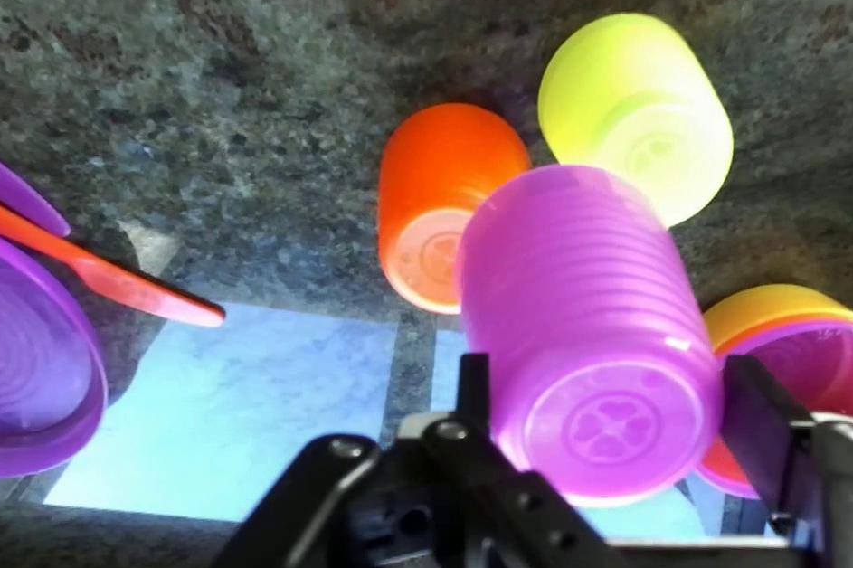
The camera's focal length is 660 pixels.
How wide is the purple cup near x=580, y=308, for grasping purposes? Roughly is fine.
Around 0.05 m across.
